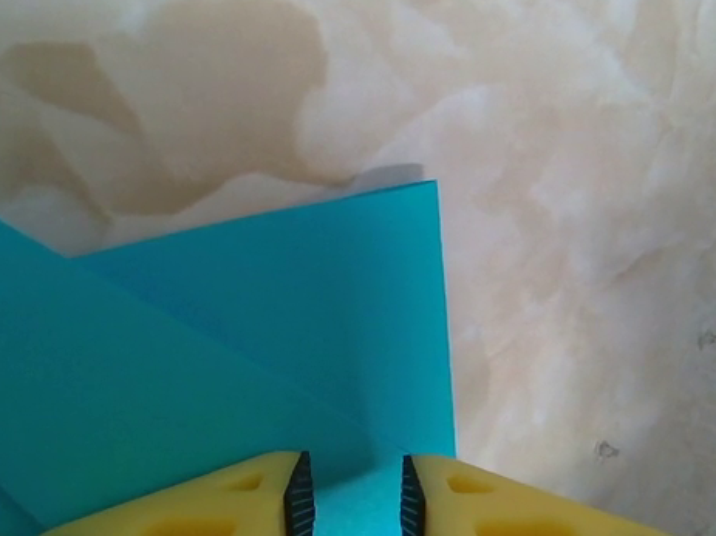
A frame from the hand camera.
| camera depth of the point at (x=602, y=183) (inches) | 5.1 |
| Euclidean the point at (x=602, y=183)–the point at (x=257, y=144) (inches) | 3.2 |
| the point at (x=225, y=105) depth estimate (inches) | 3.1 |
